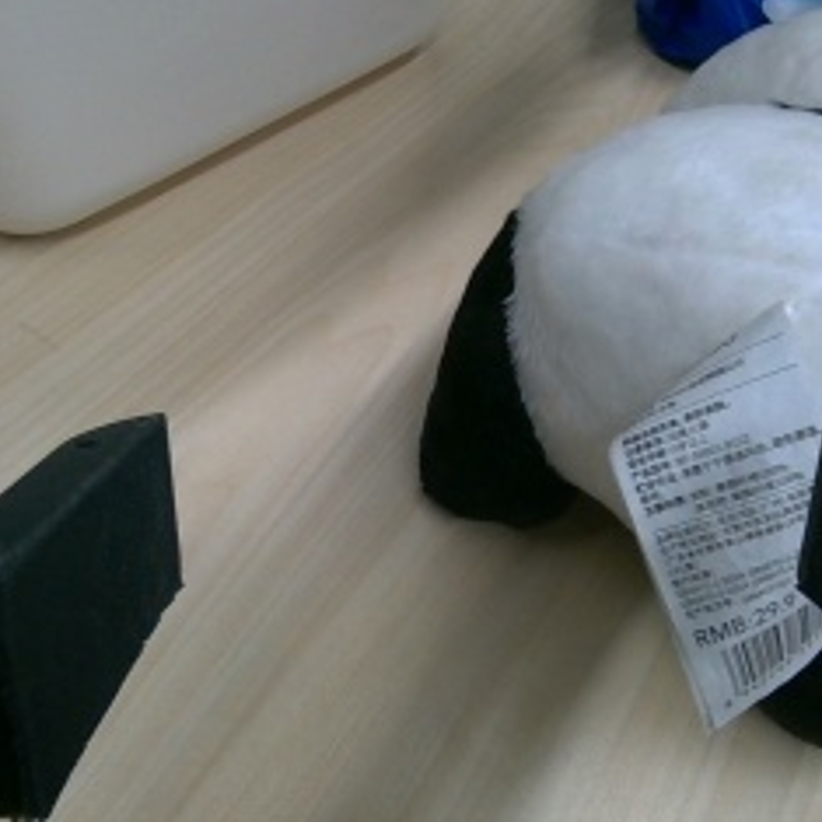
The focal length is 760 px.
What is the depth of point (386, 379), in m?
0.26
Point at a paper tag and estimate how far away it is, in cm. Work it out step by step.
Position in the image: (718, 508)
Edges: (697, 368), (804, 664)
Span in pixels = √((804 - 697)² + (664 - 368)²) = 315 px
Physical span ≈ 5.4 cm
Distance from the camera = focal length · physical span / span in pixels = 760 · 5.4 / 315 = 13.0 cm
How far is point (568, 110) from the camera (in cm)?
36.0
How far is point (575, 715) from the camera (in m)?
0.20
